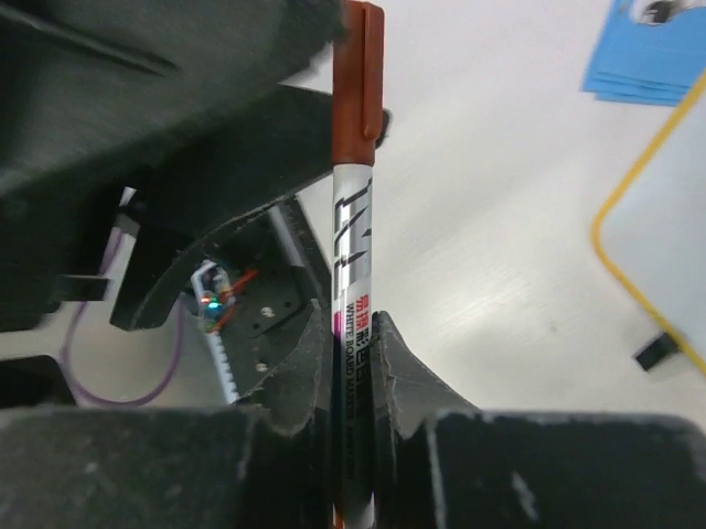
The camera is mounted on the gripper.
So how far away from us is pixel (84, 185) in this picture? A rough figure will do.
~109 mm
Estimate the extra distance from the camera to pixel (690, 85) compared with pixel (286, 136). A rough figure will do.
~205 mm
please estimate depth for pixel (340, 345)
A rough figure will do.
~111 mm
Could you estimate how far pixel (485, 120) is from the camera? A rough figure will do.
~435 mm
